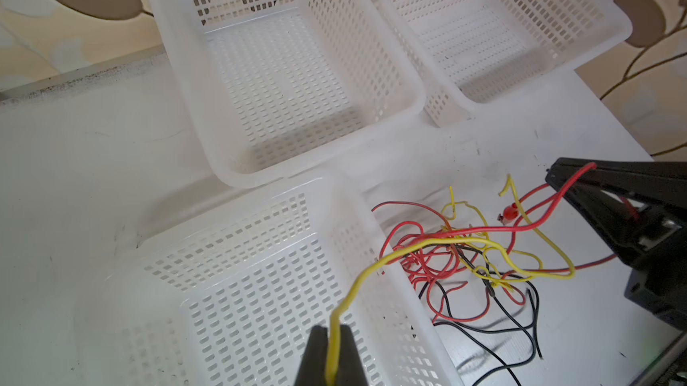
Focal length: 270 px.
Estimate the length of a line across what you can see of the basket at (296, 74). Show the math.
Actual span ≈ 26.3 cm
Edges: (177, 80), (373, 7)
Apparent span = √((373 − 177)² + (80 − 7)²) = 209 px
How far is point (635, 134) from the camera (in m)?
0.521
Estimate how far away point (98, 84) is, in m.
0.404
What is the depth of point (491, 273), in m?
0.364
